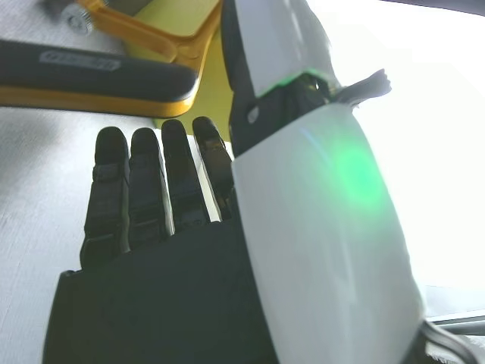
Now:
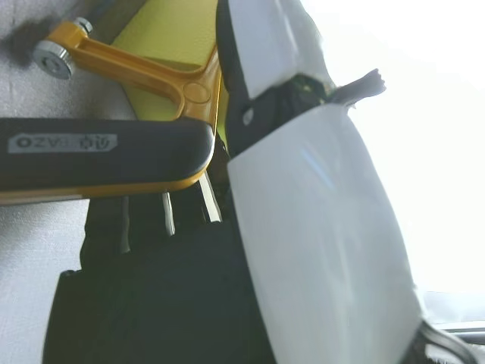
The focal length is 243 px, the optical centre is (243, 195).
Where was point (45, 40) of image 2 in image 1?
[73, 3]
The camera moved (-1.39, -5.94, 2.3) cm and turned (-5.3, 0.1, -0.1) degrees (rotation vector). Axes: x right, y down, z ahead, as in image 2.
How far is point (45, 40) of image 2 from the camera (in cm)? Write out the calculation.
Same point in image 1: (73, 3)
Lens distortion: too large to triangulate
Depth by eye: about 10.5 cm
